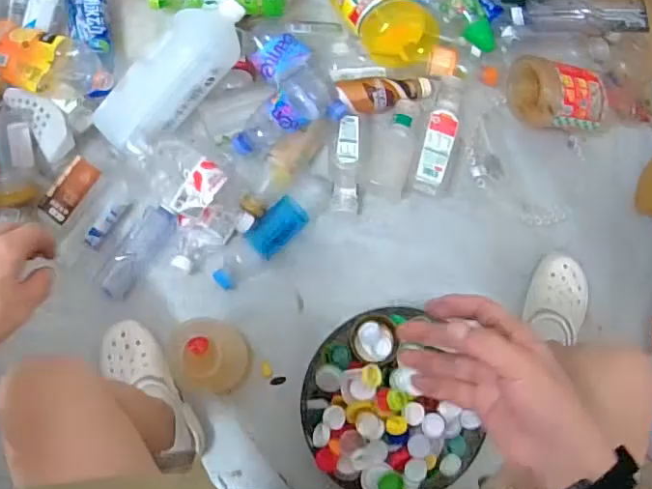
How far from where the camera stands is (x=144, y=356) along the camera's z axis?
826mm

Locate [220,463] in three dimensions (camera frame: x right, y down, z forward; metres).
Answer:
(-0.153, 0.326, 0.838)

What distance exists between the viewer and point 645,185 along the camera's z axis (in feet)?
2.952

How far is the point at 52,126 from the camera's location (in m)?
0.864

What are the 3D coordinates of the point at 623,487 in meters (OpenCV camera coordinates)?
(0.200, 0.139, 0.328)

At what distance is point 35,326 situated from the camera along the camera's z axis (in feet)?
2.782

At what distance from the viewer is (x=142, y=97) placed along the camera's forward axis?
856 mm

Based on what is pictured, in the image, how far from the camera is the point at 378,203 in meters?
0.913

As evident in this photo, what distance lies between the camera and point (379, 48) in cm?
91.0

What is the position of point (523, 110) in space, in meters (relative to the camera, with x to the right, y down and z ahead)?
(0.327, -0.226, 0.926)

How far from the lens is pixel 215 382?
0.765 meters

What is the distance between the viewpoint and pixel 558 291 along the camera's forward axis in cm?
85.6
